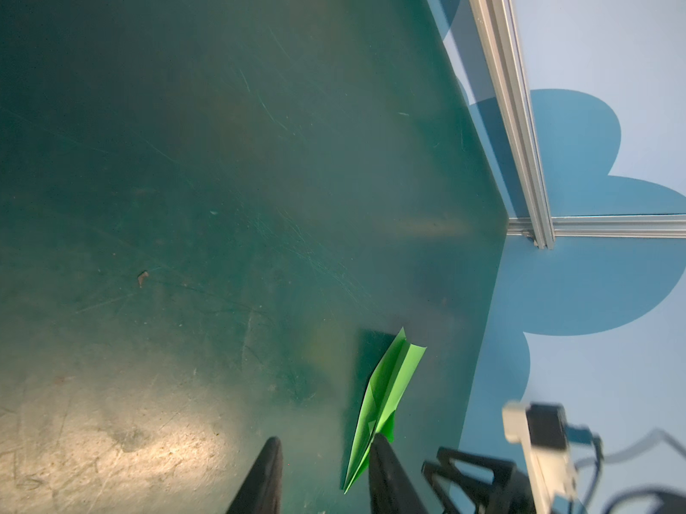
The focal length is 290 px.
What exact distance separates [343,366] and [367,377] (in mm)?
56

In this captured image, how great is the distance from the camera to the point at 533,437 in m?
0.253

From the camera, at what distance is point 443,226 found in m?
0.482

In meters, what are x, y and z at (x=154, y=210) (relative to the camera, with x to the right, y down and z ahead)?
(-0.117, -0.027, 0.172)

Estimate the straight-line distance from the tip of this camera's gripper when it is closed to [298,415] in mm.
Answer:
217

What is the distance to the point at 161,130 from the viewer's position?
172 mm

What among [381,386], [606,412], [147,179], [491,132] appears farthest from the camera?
[606,412]

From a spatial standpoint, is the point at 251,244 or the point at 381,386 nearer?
the point at 251,244

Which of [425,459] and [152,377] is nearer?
[152,377]

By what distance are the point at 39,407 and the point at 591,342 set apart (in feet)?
2.808

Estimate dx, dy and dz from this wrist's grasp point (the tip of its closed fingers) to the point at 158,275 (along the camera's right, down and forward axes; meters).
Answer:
(-0.112, -0.043, 0.085)

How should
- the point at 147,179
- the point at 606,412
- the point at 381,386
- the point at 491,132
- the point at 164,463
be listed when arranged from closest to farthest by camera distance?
the point at 147,179, the point at 164,463, the point at 381,386, the point at 491,132, the point at 606,412

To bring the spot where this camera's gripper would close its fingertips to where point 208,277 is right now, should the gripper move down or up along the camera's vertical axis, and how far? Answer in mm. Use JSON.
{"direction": "up", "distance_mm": 40}

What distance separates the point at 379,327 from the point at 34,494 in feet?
1.042

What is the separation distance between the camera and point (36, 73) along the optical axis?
0.431 ft

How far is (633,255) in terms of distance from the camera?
0.654 metres

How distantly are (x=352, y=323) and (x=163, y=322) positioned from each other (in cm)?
19.9

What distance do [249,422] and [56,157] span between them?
0.217m

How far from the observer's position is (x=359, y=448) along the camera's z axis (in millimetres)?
368

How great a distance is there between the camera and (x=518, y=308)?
72.5 centimetres

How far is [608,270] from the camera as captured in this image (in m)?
0.666

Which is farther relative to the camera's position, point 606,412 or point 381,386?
point 606,412

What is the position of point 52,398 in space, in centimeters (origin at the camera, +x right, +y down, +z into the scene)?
(-15.7, 7.1, 14.4)

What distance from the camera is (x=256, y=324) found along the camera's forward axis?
23.5cm

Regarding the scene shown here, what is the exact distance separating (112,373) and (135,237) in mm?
78

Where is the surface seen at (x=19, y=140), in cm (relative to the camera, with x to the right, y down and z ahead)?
(-15.2, -5.2, 12.9)

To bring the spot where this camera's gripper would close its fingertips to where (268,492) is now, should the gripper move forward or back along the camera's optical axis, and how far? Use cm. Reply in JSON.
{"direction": "back", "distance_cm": 2.6}
